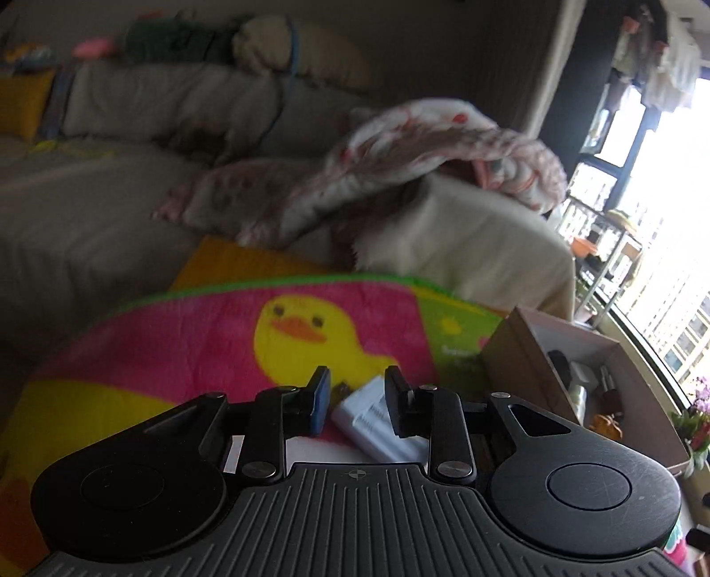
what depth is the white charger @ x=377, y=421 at 8.0 in
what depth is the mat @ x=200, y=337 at 8.7 in
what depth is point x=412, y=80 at 34.4 in
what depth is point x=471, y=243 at 15.4 in
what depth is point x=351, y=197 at 15.9 in
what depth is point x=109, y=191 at 19.2 in
